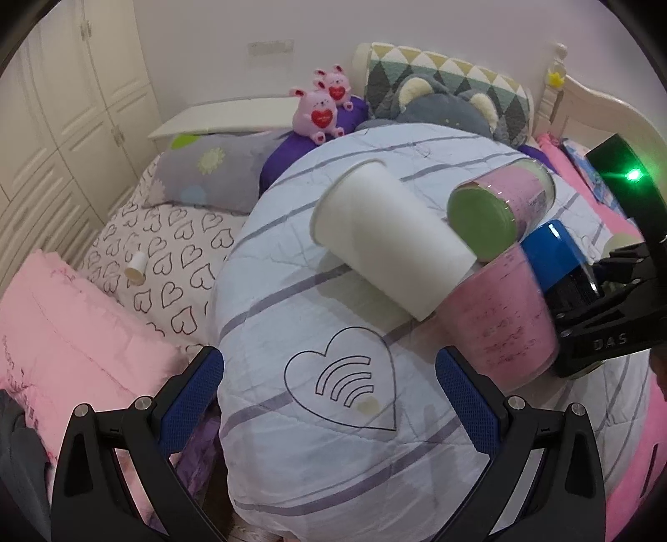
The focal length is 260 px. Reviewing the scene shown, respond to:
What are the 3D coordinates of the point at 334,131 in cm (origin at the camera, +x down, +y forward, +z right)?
(-35.5, 56.9, 1.8)

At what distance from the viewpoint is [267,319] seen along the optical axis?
159mm

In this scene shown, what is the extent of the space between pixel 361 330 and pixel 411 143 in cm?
26.3

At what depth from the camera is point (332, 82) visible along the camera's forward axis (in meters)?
0.643

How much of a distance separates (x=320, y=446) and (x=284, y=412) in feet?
0.091

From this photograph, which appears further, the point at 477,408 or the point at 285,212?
the point at 285,212

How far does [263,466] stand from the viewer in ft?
0.367

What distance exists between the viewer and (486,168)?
271 mm

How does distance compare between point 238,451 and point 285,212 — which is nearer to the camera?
point 238,451

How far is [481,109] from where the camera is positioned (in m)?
0.622

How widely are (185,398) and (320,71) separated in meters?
0.884

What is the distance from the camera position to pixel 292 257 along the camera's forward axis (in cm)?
18.8

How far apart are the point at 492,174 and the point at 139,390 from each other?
0.565m

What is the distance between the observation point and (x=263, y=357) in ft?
0.477

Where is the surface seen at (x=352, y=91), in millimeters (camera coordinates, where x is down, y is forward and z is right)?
(-706, 808, 96)

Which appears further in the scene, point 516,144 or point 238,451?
point 516,144

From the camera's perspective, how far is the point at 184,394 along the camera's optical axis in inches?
2.80

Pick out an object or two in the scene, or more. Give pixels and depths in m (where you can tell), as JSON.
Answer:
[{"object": "white paper cup", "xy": [387, 237], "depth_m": 0.135}, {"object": "small paper cup", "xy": [136, 267], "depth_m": 0.668}, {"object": "headboard", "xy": [591, 99]}, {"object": "white quilt", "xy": [313, 417], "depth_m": 0.126}]
